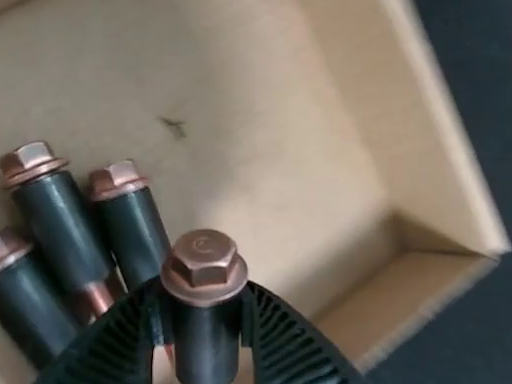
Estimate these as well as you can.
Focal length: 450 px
Whats the length of the copper bolt at column 32, row 161
Use cm. 1.8 cm
I'd like to know the width of the copper bolt at column 32, row 161. Use cm. 1.2 cm
Tell me the distance from the viewpoint to the cardboard box. Use cm. 18.9 cm
